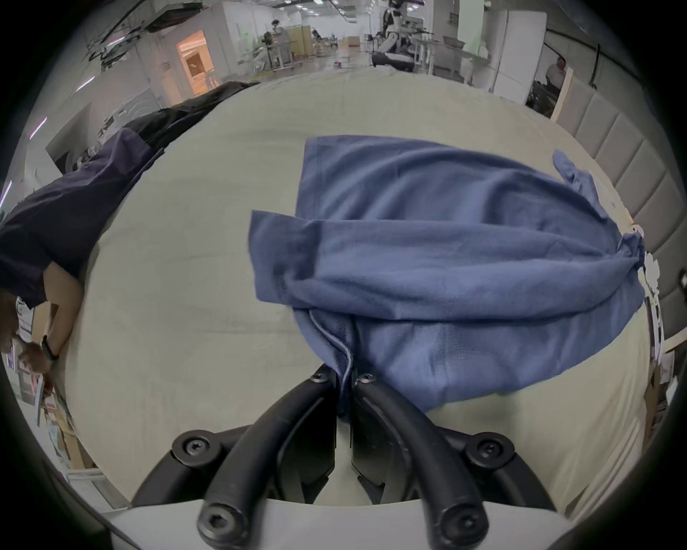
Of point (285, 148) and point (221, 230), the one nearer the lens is point (221, 230).
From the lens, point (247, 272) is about 14.2cm away.
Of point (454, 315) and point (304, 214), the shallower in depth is point (454, 315).
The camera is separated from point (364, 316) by 12.1cm.
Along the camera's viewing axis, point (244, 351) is 11.7cm out.
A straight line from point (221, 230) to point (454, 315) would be 19.7cm long.
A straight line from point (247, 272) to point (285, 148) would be 17.2cm long.
